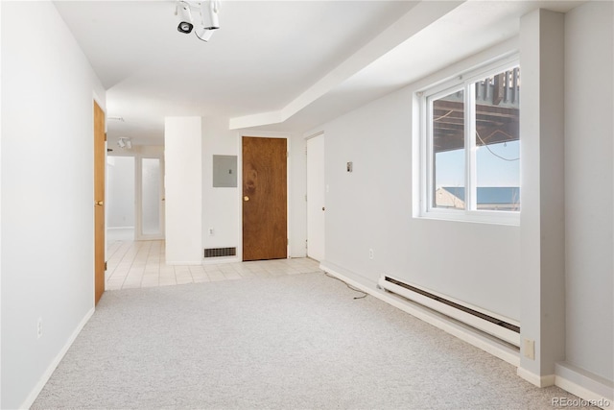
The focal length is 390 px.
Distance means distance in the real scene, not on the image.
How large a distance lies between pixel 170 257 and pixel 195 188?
3.64ft

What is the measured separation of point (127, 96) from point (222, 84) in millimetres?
1308

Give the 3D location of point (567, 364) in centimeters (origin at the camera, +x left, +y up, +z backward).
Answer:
(-140, -86, -208)

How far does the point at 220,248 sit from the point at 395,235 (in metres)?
3.19

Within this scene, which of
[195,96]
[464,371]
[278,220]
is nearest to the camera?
[464,371]

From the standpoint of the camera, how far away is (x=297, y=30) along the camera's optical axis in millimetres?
2756

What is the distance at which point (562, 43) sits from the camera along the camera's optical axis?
2.10 m

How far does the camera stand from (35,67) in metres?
2.01

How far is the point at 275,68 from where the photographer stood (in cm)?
359

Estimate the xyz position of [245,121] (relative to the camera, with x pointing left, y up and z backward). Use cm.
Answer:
(94, 127, -588)

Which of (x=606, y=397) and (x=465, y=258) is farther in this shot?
(x=465, y=258)

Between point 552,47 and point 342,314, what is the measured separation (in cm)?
243

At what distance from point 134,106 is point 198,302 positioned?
2.88 metres

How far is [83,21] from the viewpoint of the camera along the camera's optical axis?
8.56ft

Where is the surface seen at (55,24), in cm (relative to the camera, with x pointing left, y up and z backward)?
(157, 112, -240)

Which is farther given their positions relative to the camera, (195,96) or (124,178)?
(124,178)

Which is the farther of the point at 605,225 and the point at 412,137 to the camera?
the point at 412,137

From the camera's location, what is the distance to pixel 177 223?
230 inches

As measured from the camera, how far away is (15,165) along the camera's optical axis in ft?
5.77

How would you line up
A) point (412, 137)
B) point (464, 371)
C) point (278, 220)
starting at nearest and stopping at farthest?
point (464, 371) → point (412, 137) → point (278, 220)

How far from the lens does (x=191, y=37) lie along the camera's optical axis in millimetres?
2912

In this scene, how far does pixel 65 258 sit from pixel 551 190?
2.98 metres

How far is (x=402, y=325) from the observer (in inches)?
120
